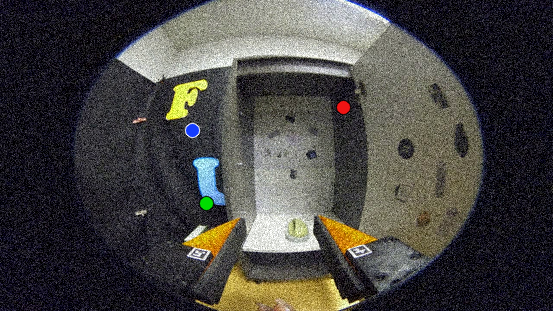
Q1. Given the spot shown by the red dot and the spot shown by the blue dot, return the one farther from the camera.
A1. spot shown by the blue dot

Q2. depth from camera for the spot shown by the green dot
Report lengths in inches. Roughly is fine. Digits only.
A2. 23

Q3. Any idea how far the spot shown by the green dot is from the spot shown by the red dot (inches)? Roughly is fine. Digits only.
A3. 29

